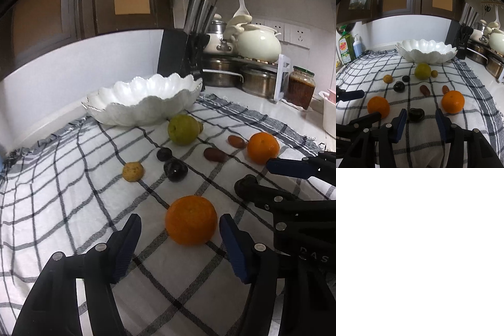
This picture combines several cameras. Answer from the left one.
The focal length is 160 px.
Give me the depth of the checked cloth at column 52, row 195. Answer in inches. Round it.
roughly 8 in
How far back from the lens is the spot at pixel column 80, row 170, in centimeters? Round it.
roughly 23 cm
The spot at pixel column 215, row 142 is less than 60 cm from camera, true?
yes
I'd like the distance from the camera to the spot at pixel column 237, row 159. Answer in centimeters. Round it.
roughly 21 cm
